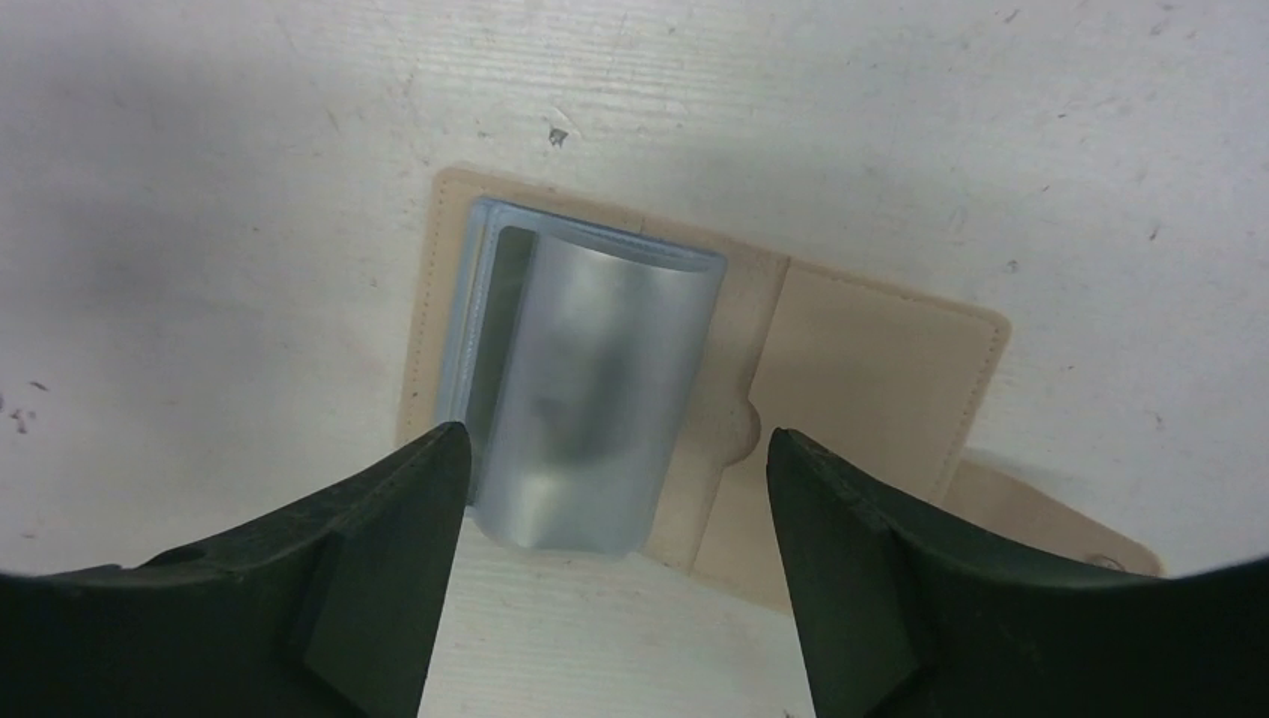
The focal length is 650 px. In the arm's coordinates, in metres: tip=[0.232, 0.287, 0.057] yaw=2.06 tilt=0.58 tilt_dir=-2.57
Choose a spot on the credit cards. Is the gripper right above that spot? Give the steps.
Credit cards: pixel (599, 359)
Going straight down, the gripper lands at: (626, 376)
Gap right in the picture ≈ -0.008 m
Gap up in the picture ≈ 0.006 m
Picture right, in the arm's axes = (cos(yaw), sin(yaw)) = (cos(2.06), sin(2.06)) = (-0.470, 0.883)
Picture up, in the arm's axes = (-sin(yaw), cos(yaw)) = (-0.883, -0.470)
Move = gap right × picture right + gap up × picture up = -0.008 × (-0.470, 0.883) + 0.006 × (-0.883, -0.470) = (-0.002, -0.010) m
Goal = tip + move = (0.232, 0.287) + (-0.002, -0.010) = (0.230, 0.277) m
Length of the move = √((-0.002)² + (-0.010)²) = 0.010 m
Lined up (within 0.02 m)? 0.010 < 0.02, so yes
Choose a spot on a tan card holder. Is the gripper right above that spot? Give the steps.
Tan card holder: pixel (876, 374)
Going straight down, the gripper lands at: (626, 376)
Gap right in the picture ≈ 0.074 m
Gap up in the picture ≈ 0.000 m
Picture right, in the arm's axes = (cos(yaw), sin(yaw)) = (cos(2.06), sin(2.06)) = (-0.470, 0.883)
Picture up, in the arm's axes = (-sin(yaw), cos(yaw)) = (-0.883, -0.470)
Move = gap right × picture right + gap up × picture up = 0.074 × (-0.470, 0.883) + 0.000 × (-0.883, -0.470) = (-0.035, 0.065) m
Goal = tip + move = (0.232, 0.287) + (-0.035, 0.065) = (0.197, 0.352) m
Length of the move = √((-0.035)² + 0.065²) = 0.074 m
Lined up (within 0.02 m)? 0.074 ≥ 0.02, so no
